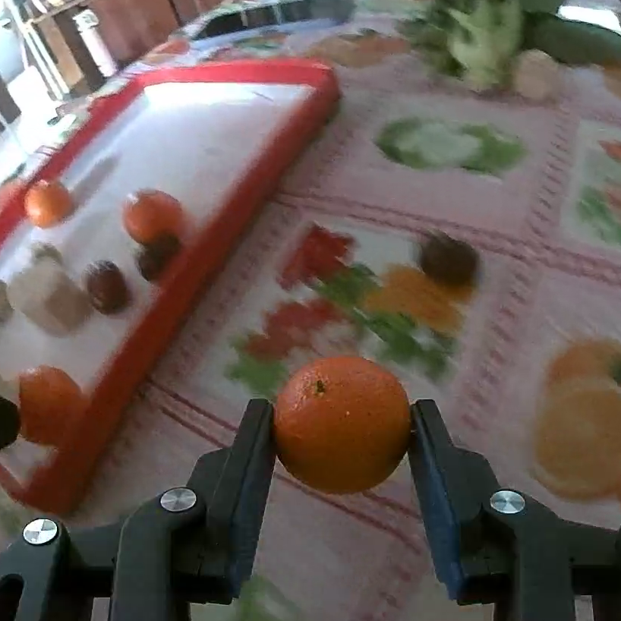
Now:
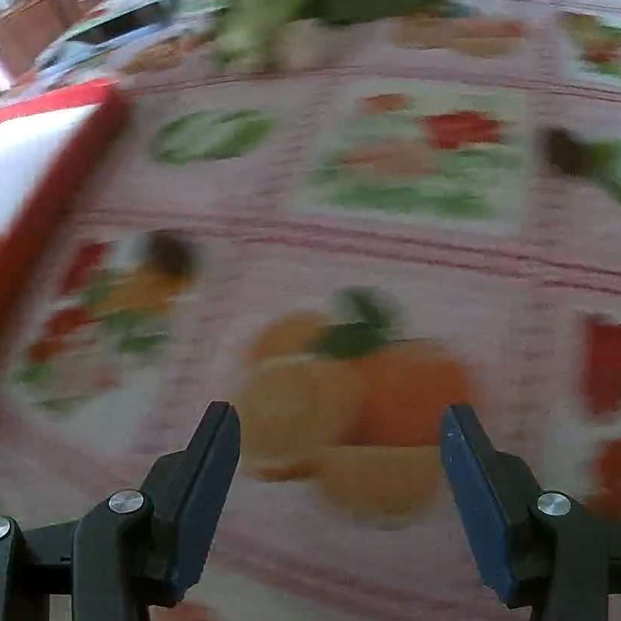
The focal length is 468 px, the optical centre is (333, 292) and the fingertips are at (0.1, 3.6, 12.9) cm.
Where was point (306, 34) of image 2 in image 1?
[540, 65]
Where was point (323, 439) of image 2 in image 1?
out of view
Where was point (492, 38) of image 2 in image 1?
out of view
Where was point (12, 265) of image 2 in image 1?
[221, 239]
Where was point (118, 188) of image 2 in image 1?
[346, 180]
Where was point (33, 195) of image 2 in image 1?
[247, 166]
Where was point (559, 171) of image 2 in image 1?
out of view
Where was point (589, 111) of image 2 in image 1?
out of view
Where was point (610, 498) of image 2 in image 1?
out of view
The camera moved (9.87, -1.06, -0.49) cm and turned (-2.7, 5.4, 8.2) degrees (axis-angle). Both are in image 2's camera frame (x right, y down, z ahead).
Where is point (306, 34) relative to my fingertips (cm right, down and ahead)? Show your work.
Same point in image 1: (540, 65)
Lens distortion: too large to triangulate
Depth ≈ 24.4 cm
Right of the camera ≈ -1.6 cm
Down from the camera ≈ -15.1 cm
Offset = (right, down, depth) - fingertips = (-1.6, -15.1, 24.4) - (0.1, 3.6, 12.9) = (-1.7, -18.7, 11.5) cm
If I closed now, would that point be between the fingertips? no
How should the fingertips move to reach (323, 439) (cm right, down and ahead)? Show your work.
Same point in image 1: out of view, so can't triangulate
Depth ≈ 14.7 cm
Right of the camera ≈ -0.4 cm
Down from the camera ≈ 4.8 cm
Offset = (right, down, depth) - fingertips = (-0.4, 4.8, 14.7) - (0.1, 3.6, 12.9) = (-0.5, 1.2, 1.8) cm
If I closed now, would that point be between the fingertips? maybe
